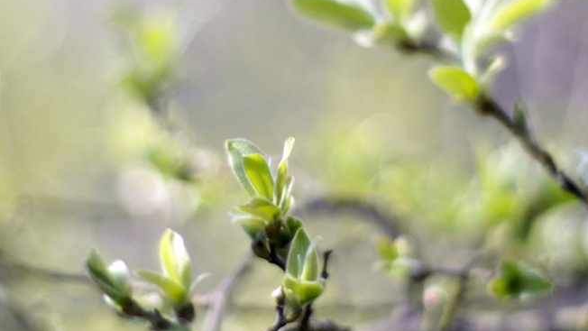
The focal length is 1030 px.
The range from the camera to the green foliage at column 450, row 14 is 24.7cm.
